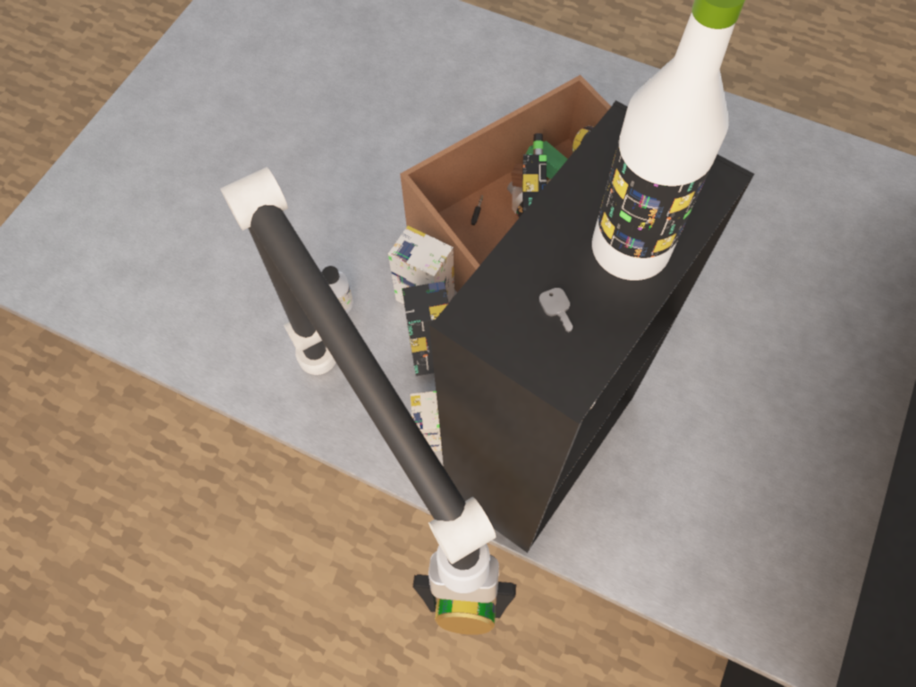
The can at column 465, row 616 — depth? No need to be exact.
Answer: In camera coordinates, the can at column 465, row 616 has a depth of 1.1 meters.
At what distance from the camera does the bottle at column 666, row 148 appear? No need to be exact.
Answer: The depth at the bottle at column 666, row 148 is 0.6 meters.
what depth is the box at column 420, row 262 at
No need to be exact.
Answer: The box at column 420, row 262 lies at roughly 1.3 meters from the camera.
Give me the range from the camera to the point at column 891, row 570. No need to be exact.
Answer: The picture puts the point at column 891, row 570 at a depth of 1.2 meters.
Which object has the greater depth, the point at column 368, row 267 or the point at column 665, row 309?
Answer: Of the two, the point at column 368, row 267 and the point at column 665, row 309, the farther is the point at column 368, row 267.
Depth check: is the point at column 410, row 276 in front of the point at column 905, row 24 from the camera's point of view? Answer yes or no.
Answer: yes
